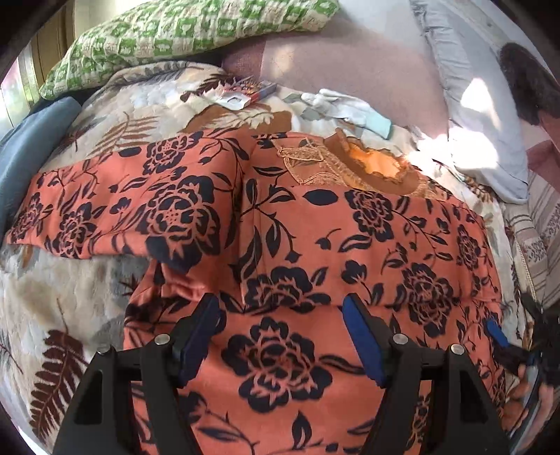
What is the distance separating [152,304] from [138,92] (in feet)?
1.307

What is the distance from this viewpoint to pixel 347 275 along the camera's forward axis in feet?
0.586

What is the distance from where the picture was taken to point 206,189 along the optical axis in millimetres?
147

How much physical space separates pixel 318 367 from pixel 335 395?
1.10 inches

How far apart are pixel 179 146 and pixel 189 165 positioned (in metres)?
0.050

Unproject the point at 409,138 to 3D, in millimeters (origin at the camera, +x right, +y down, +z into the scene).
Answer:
(263, -207, 339)

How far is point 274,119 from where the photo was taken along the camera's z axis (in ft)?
0.940

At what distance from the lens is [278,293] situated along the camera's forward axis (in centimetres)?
16.1

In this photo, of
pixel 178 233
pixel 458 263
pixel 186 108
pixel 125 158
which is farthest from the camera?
pixel 186 108

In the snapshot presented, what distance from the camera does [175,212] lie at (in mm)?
130

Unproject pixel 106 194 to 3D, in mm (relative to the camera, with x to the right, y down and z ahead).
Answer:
(-186, -49, 171)

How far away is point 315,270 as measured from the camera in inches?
6.88

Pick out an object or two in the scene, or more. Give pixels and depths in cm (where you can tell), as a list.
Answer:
- green-and-cream patterned pillow [181, 31]
- grey pillow [473, 115]
- small pale blue-white cloth [350, 108]: 32.6 cm

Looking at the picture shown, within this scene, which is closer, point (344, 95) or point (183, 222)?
point (183, 222)

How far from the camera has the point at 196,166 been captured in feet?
0.530

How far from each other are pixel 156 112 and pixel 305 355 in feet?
1.244

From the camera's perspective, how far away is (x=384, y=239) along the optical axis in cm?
20.3

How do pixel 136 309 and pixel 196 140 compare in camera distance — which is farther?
pixel 196 140
